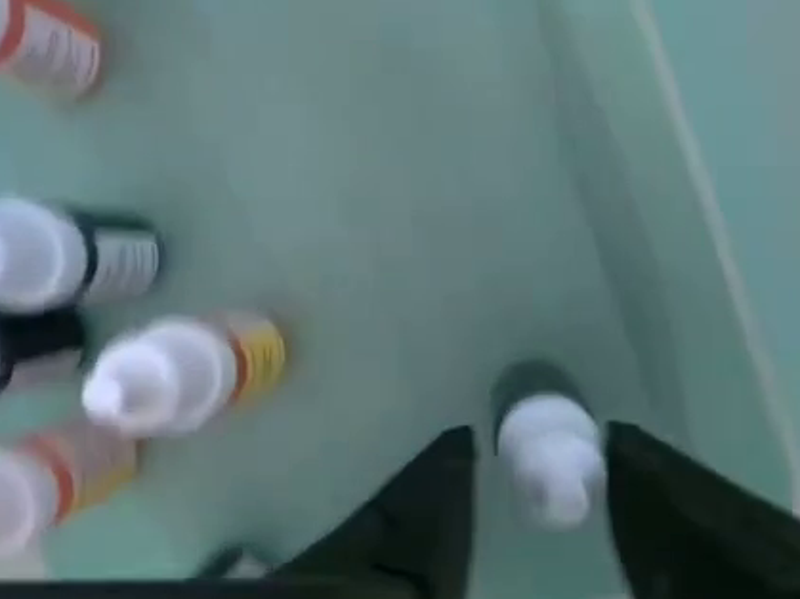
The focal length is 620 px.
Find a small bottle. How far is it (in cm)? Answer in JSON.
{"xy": [20, 256], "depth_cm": 10.0}
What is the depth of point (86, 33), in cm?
12.6
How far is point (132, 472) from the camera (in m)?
0.14
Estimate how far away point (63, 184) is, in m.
0.14
